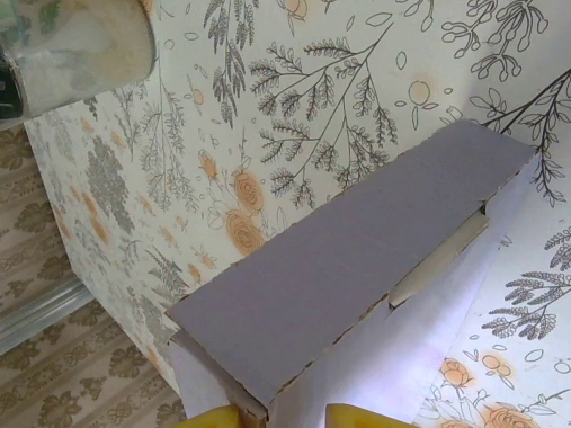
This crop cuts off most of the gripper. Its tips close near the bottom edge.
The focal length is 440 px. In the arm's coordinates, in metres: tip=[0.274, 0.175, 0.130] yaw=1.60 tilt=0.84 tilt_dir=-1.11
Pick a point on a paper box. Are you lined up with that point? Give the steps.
Paper box: pixel (345, 311)
Where the gripper would land if it went straight down: (305, 410)
Offset right in the image: about -0.002 m
Offset up in the image: about 0.019 m
Image right, in the arm's axes = (cos(yaw), sin(yaw)) = (cos(1.60), sin(1.60)) = (-0.029, 1.000)
Image up, in the arm's axes = (-sin(yaw), cos(yaw)) = (-1.000, -0.029)
Move = offset right * image right + offset up * image up = -0.002 * (-0.029, 1.000) + 0.019 * (-1.000, -0.029) = (-0.019, -0.003) m
Target = tip + move = (0.274, 0.175) + (-0.019, -0.003) = (0.255, 0.172) m
Distance to move = sqrt((-0.019)^2 + (-0.003)^2) = 0.019 m
Lined up (within 0.02 m)? 0.019 < 0.02, so yes
